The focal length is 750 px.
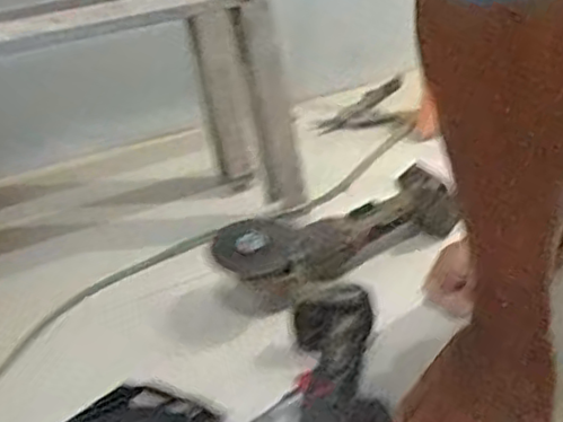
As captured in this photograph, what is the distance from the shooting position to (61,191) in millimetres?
1128

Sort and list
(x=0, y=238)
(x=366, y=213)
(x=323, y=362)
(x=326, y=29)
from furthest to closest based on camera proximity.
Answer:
(x=326, y=29), (x=0, y=238), (x=366, y=213), (x=323, y=362)

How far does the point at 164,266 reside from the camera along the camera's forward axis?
960 millimetres

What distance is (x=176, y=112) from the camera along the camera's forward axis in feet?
4.91

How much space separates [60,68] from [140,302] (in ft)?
2.07

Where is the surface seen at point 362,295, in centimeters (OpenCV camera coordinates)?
(8.6, 8.9, 78.7)

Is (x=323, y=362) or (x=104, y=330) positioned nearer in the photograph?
(x=323, y=362)

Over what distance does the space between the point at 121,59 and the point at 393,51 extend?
1.709 feet

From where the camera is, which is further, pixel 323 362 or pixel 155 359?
pixel 155 359

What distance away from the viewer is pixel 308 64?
128.8 centimetres

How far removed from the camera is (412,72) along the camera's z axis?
1347mm

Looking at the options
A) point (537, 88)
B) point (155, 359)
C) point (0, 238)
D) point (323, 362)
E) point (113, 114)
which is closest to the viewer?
point (537, 88)

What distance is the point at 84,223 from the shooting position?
42.07 inches

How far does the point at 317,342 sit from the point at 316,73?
0.65 m

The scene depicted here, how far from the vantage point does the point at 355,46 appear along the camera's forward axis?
132.8 centimetres

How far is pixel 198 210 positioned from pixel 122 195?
0.14 metres

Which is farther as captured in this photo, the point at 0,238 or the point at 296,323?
the point at 0,238

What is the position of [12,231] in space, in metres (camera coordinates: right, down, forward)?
(-0.366, 0.028, 1.038)

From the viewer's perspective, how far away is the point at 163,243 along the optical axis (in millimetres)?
994

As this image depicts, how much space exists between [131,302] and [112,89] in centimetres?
65.4

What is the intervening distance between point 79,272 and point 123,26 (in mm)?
314

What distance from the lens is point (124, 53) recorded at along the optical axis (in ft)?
4.72

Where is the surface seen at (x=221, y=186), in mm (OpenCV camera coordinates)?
(-87, -35, 1090)
